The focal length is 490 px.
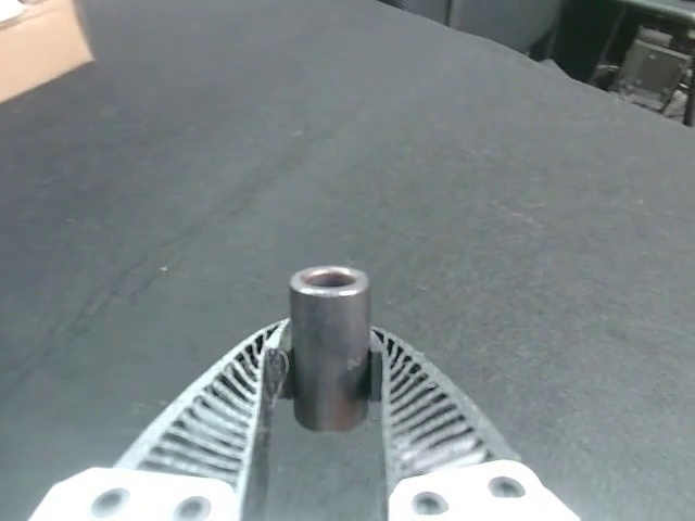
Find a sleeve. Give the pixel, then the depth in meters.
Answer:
[328, 347], 0.116 meters

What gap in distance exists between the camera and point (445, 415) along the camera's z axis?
3.75 inches

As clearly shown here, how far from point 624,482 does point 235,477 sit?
192 millimetres

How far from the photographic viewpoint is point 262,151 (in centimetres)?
32.7

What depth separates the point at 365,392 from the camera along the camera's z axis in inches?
4.89

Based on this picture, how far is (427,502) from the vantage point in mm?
77

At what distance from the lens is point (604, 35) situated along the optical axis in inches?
35.70

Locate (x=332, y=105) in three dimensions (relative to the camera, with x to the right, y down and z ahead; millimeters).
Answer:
(-20, -115, 363)

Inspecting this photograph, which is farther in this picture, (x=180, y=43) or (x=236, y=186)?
(x=180, y=43)

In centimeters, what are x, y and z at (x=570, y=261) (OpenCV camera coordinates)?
(12.1, 0.0, 28.2)

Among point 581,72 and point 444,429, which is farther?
point 581,72

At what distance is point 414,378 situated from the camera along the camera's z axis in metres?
0.108

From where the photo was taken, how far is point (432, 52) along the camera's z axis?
1.378ft

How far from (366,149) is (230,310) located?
151mm

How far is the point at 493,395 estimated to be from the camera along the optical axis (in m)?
0.228

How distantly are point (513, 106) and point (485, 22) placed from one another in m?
0.470

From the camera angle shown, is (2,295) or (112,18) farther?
(112,18)

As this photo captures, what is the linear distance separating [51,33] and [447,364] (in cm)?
34.8
